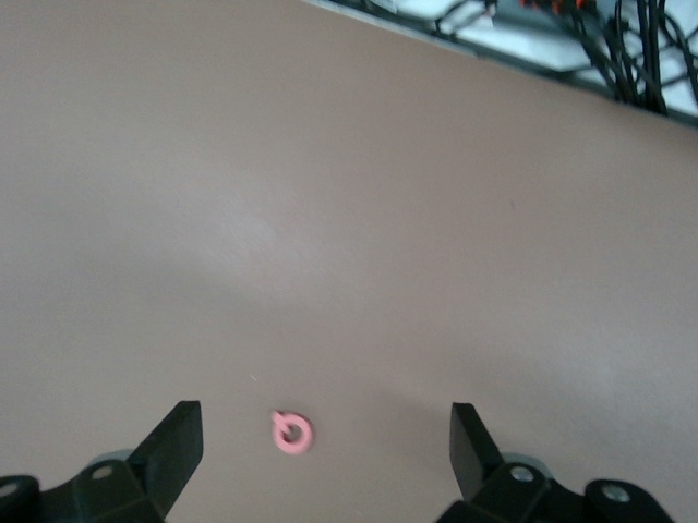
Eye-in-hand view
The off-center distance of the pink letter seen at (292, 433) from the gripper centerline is 0.043 m left.
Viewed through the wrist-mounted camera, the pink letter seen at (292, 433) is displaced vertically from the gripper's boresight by 0.103 m down.
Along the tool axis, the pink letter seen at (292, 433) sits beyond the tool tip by 0.199 m.
